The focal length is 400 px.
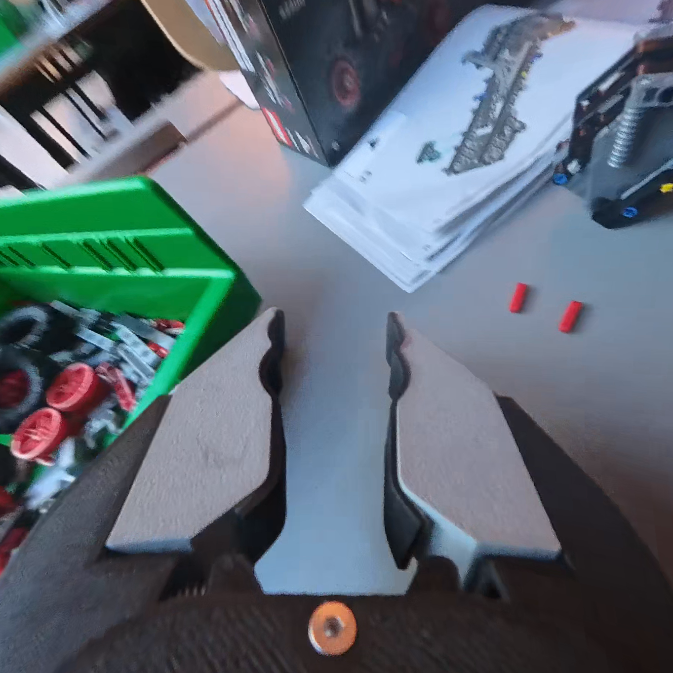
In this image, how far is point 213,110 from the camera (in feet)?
1.589

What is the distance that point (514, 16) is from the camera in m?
0.262

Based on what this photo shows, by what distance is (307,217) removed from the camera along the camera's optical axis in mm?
293

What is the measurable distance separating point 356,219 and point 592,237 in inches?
5.28

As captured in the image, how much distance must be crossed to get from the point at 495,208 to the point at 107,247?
0.701 ft

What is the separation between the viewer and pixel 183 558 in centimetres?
6.1

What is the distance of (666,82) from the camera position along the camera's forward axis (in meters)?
0.142

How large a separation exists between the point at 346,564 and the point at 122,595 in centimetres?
11.8

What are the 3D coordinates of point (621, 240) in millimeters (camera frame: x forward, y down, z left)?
(187, -44, -133)

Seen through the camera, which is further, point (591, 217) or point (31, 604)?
point (591, 217)

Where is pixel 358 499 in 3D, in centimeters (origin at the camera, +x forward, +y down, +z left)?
(16.6, 7.0, -1.0)

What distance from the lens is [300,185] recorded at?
0.319 metres

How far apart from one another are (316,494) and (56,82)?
1.828 meters

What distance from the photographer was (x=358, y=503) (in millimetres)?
166

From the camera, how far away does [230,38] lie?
0.298 meters

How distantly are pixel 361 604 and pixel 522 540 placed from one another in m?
0.029

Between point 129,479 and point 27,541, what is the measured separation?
0.016 meters

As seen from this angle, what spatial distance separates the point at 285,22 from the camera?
244mm

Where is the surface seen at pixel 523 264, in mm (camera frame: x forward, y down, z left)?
(200, -35, -94)
